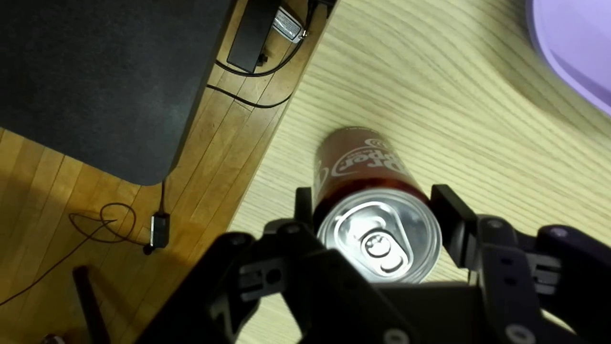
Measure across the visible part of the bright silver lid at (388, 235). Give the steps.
True span ≈ 5.1 cm
Edges: (343, 199), (431, 270)
Span in the image = √((431 − 343)² + (270 − 199)²) = 113 px
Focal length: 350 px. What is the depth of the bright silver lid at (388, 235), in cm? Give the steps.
Distance = focal length × true span ÷ span in the image = 350 × 5.1 ÷ 113 = 15.8 cm
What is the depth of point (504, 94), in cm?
22.7
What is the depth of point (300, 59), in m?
0.945
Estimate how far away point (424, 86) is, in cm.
22.7
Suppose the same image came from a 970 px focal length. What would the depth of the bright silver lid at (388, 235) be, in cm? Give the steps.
Distance = focal length × true span ÷ span in the image = 970 × 5.1 ÷ 113 = 43.8 cm
